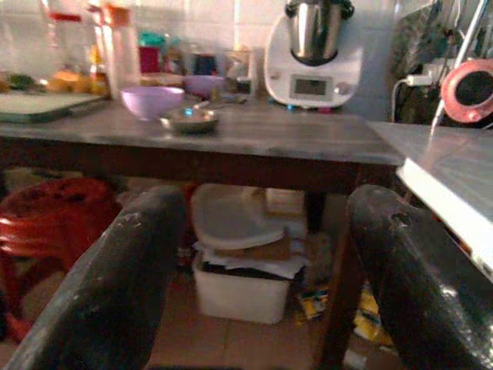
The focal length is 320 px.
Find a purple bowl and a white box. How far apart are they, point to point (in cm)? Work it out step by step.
Purple bowl: at (199, 85), depth ≈ 99.2 cm
White box: at (256, 300), depth ≈ 99.3 cm
Offset across the image ≈ 70.4 cm
Depth offset = 99.3 − 99.2 = 0.1 cm
Total distance = √(offset across the image² + depth offset²) = √(70.4² + 0.1²) = 70.4 cm
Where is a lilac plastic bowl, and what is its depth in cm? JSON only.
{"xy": [144, 108], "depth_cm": 67.4}
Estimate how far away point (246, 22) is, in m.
1.100
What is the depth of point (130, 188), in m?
1.144
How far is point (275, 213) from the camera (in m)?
1.096
